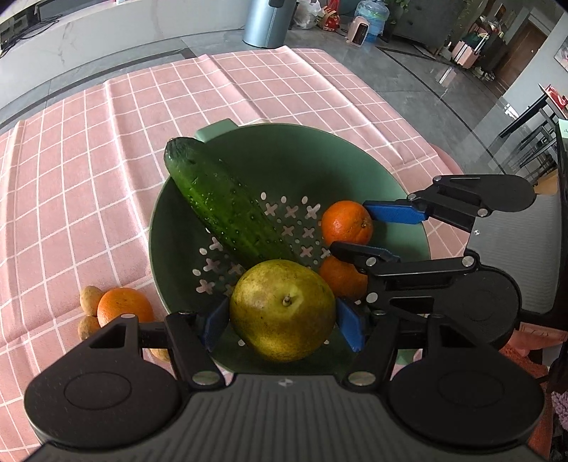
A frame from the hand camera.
Question: Say how much deeper point (378, 105) sits than point (113, 166). (Unit: inches) A rough figure will do. Say it as you would aloud.
Answer: Seven inches.

Question: ok so point (502, 303) and point (179, 272), which one is further away from the camera in this shot
Answer: Point (179, 272).

Question: Of point (237, 248) and point (223, 284), which sits deeper in the scene?
Answer: Point (223, 284).

Question: What's the length of the vector from point (502, 303) to point (237, 248)? (Unit: inches) A rough figure will do. Say it as you would aloud.
Answer: Six inches.

Question: Tell me the distance from the viewpoint to point (465, 104). (Unit: inches) A rough figure will do. Say it as you would aloud.
Answer: Sixty-eight inches.

Question: What is the distance between point (113, 166) and point (378, 105), measured point to point? (Unit: inches) A rough figure will do. Say it as you would aloud.
Answer: Seventeen inches.

